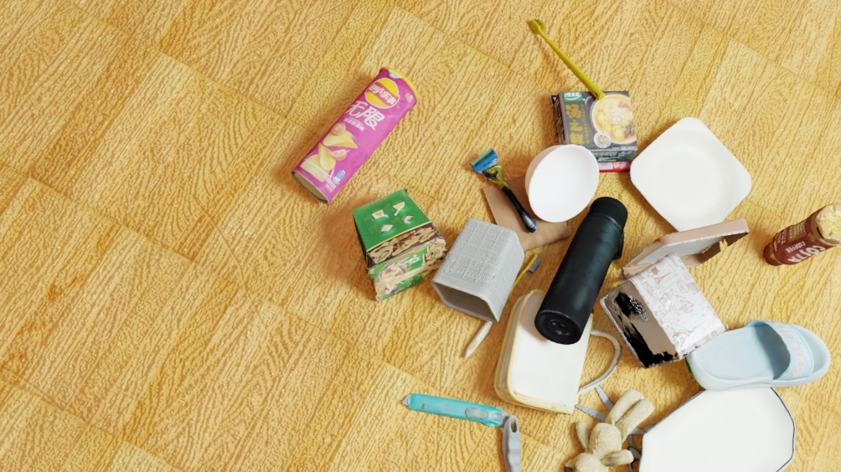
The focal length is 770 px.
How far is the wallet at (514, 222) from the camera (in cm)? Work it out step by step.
Edges: (492, 184), (549, 244)
Real span across the view ≈ 12.5 cm
Span in the image = √((549 - 492)² + (244 - 184)²) = 83 px
Distance from the camera = focal length × real span / span in the image = 770 × 12.5 / 83 = 116.0 cm
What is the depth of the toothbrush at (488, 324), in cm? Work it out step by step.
Edges: (539, 255), (463, 357)
Real span across the view ≈ 18.5 cm
Span in the image = √((539 - 463)² + (357 - 255)²) = 127 px
Distance from the camera = focal length × real span / span in the image = 770 × 18.5 / 127 = 112.2 cm
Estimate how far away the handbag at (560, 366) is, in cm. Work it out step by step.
Edges: (511, 308), (614, 370)
Real span across the view ≈ 17.4 cm
Span in the image = √((614 - 511)² + (370 - 308)²) = 120 px
Distance from the camera = focal length × real span / span in the image = 770 × 17.4 / 120 = 111.6 cm
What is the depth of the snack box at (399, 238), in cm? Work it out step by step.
Edges: (378, 198), (416, 284)
Real span across the view ≈ 13.1 cm
Span in the image = √((416 - 378)² + (284 - 198)²) = 94 px
Distance from the camera = focal length × real span / span in the image = 770 × 13.1 / 94 = 107.3 cm
